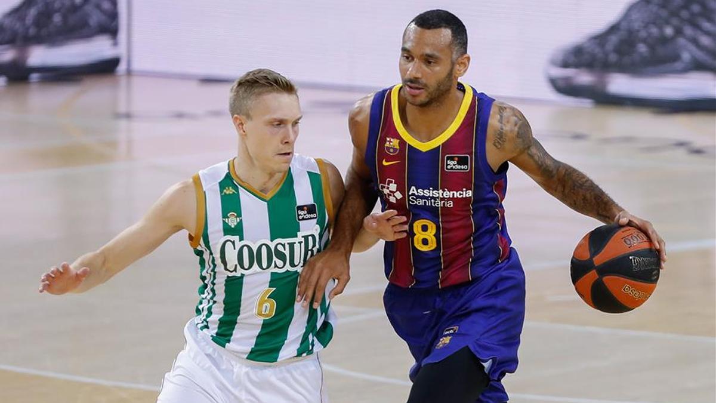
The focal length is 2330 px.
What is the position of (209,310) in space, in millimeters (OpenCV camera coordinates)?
(-592, 436, 9320)

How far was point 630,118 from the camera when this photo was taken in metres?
34.7

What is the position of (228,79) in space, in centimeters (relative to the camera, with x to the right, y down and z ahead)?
(-241, -227, 4331)

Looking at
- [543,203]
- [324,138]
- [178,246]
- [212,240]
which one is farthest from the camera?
[324,138]

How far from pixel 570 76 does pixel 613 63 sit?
1.09m

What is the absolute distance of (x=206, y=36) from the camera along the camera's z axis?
142 feet

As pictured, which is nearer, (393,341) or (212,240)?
(212,240)

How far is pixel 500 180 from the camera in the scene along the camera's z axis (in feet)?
33.0

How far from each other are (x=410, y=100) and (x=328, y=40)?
3153 cm

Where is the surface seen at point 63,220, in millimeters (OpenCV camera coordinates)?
(-2694, 175, 21359)

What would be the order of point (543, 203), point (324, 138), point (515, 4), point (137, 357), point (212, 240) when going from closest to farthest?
1. point (212, 240)
2. point (137, 357)
3. point (543, 203)
4. point (324, 138)
5. point (515, 4)

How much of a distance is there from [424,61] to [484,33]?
95.4 ft

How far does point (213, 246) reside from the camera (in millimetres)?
9180

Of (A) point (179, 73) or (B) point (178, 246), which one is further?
(A) point (179, 73)

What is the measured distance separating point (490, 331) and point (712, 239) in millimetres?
10948

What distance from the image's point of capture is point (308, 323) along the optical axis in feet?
30.7

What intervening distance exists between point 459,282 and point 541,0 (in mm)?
28141

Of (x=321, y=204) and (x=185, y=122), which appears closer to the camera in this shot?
(x=321, y=204)

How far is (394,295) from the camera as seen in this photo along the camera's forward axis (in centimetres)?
1037

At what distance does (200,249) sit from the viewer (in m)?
9.36

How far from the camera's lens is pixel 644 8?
3569 cm

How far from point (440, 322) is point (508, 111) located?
95 cm

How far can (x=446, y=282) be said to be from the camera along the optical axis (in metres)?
9.98
